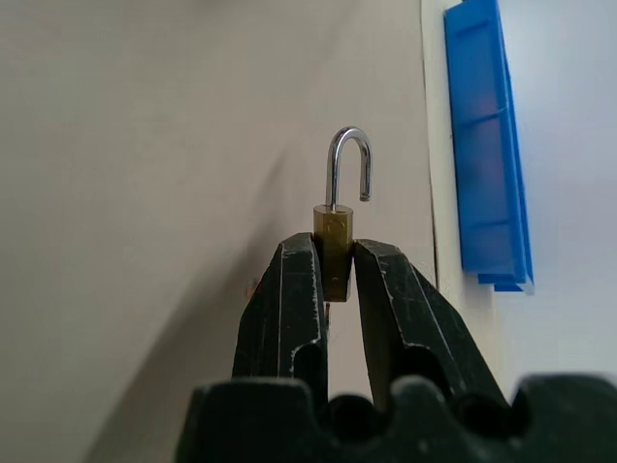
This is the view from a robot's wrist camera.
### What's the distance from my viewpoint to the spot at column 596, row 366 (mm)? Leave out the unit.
593

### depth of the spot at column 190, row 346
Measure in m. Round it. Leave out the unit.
0.09

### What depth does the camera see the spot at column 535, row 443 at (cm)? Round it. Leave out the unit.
5

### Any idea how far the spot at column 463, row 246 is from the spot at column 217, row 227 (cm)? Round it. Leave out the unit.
38

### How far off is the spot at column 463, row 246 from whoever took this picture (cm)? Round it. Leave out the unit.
42

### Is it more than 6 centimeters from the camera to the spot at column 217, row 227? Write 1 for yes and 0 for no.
1

